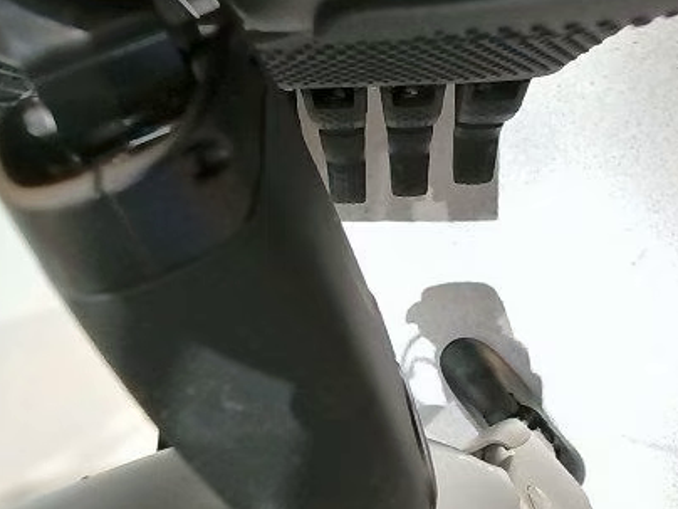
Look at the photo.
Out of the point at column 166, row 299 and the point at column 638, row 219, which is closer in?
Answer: the point at column 166, row 299
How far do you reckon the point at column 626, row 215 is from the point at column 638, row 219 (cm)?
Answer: 1.3 cm
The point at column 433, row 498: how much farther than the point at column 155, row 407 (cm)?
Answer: 3.1 cm
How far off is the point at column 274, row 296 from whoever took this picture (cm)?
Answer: 5.8 cm
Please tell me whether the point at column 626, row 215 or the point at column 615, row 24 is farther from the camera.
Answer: the point at column 626, row 215
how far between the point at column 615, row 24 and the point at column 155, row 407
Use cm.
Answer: 7.4 cm
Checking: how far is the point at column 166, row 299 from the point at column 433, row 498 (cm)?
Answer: 7.1 cm
